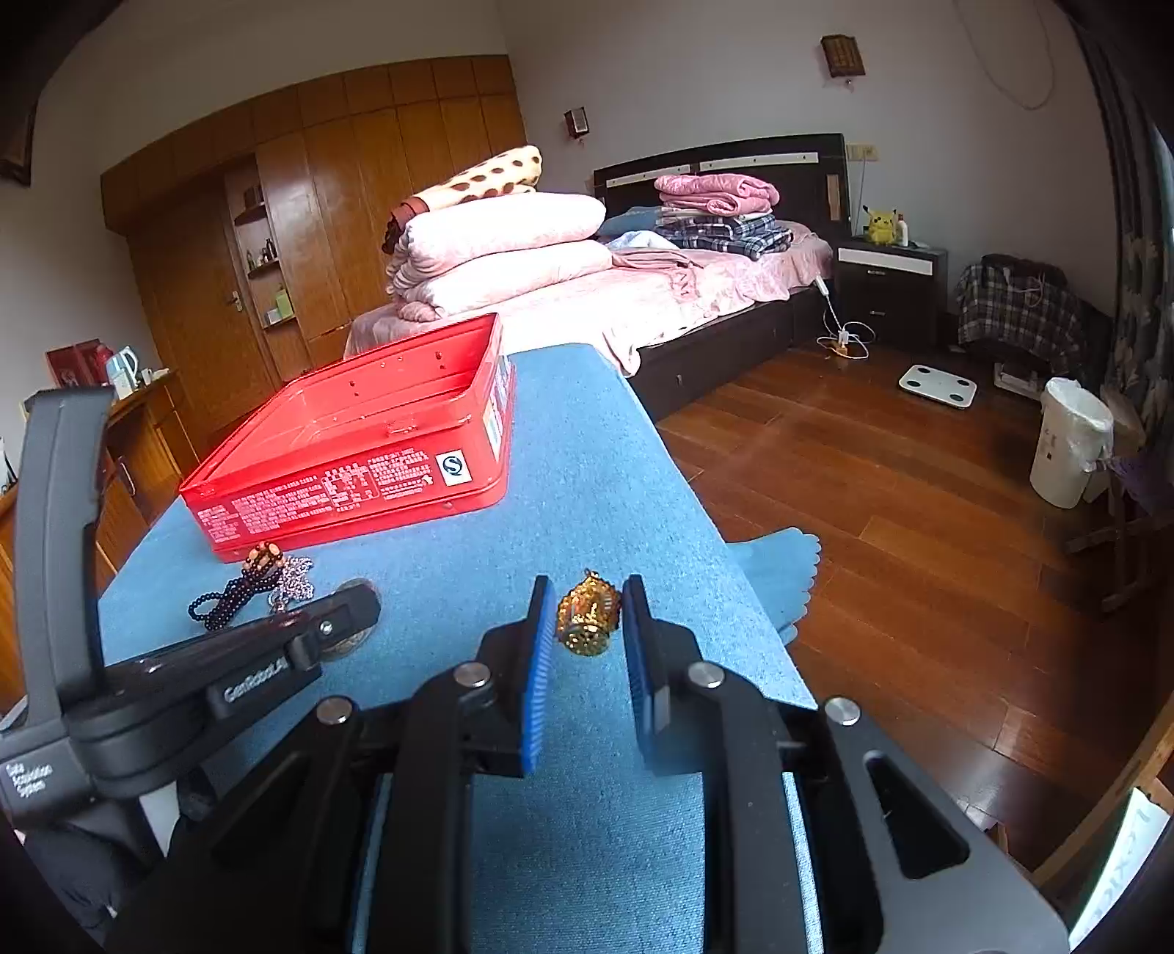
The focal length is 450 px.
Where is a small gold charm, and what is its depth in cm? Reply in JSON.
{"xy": [588, 610], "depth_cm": 12.2}
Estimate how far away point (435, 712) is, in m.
0.066
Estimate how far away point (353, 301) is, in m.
2.912
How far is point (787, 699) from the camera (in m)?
0.130
